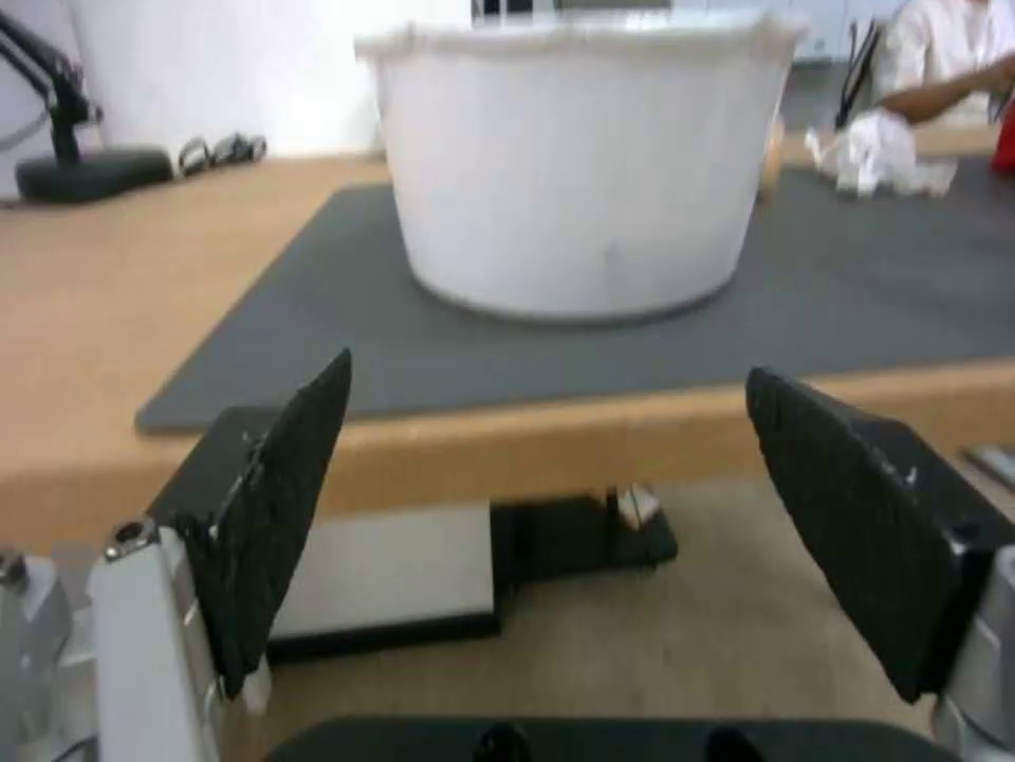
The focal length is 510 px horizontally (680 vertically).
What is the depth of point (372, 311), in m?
0.265
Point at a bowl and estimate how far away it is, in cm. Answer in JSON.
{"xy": [571, 159], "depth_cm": 20.0}
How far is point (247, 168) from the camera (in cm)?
67.5
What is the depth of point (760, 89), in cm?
21.4
